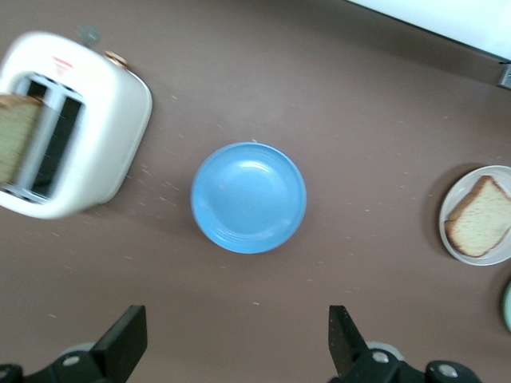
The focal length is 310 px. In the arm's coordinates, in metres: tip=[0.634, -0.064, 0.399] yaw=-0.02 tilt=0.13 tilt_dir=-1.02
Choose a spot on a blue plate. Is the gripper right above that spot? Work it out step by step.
Blue plate: pixel (249, 195)
Where the gripper would land: (236, 187)
Gap right in the image ≈ 0.021 m
Gap up in the image ≈ -0.016 m
Image right, in the arm's axes = (cos(yaw), sin(yaw)) = (cos(-0.02), sin(-0.02)) = (1.000, -0.020)
Image up, in the arm's axes = (-sin(yaw), cos(yaw)) = (0.020, 1.000)
Move = gap right × image right + gap up × image up = 0.021 × (1.000, -0.020) + (-0.016) × (0.020, 1.000) = (0.021, -0.016) m
Goal = tip + move = (0.634, -0.064) + (0.021, -0.016) = (0.655, -0.080) m
Length of the move = √(0.021² + (-0.016)²) = 0.026 m
Lined up (within 0.02 m)? 0.026 ≥ 0.02, so no
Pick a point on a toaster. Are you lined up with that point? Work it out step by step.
Toaster: pixel (94, 113)
Where the gripper would land: (236, 187)
Gap right in the image ≈ -0.166 m
Gap up in the image ≈ 0.120 m
Image right, in the arm's axes = (cos(yaw), sin(yaw)) = (cos(-0.02), sin(-0.02)) = (1.000, -0.020)
Image up, in the arm's axes = (-sin(yaw), cos(yaw)) = (0.020, 1.000)
Move = gap right × image right + gap up × image up = -0.166 × (1.000, -0.020) + 0.120 × (0.020, 1.000) = (-0.164, 0.123) m
Goal = tip + move = (0.634, -0.064) + (-0.164, 0.123) = (0.470, 0.059) m
Length of the move = √((-0.164)² + 0.123²) = 0.205 m
Lined up (within 0.02 m)? 0.205 ≥ 0.02, so no
